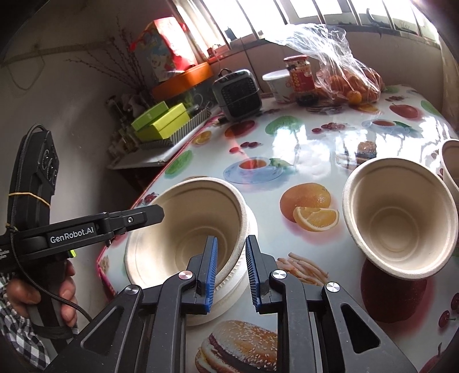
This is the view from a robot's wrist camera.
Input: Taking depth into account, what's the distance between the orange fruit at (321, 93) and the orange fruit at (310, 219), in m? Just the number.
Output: 0.377
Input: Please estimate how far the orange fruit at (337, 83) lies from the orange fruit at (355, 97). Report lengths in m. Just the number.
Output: 0.056
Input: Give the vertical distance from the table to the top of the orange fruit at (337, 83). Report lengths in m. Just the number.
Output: 0.063
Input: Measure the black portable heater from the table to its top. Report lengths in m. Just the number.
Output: 0.133
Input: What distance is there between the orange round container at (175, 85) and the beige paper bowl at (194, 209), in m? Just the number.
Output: 0.665
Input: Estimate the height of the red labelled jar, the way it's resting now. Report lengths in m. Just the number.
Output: 0.124
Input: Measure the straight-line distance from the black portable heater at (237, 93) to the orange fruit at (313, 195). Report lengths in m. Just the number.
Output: 0.347
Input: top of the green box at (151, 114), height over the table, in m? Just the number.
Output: 0.142
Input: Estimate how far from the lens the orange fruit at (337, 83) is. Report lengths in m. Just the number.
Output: 0.309
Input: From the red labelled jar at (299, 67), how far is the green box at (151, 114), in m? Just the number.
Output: 0.505
